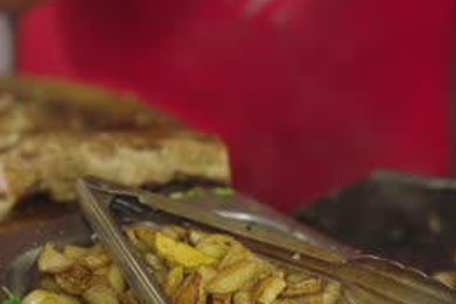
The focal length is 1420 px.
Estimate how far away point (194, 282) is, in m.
0.976
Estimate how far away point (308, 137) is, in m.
1.504
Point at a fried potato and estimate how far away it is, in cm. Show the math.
Location: (180, 252)
Opposite edges: (154, 241), (214, 264)
Size in the image = √((214 - 154)² + (264 - 241)²) = 64 px
Actual size ≈ 4.5 cm
Distance from the camera = focal length · actual size / size in the image = 1420 · 4.5 / 64 = 99.8 cm
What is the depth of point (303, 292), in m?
0.986
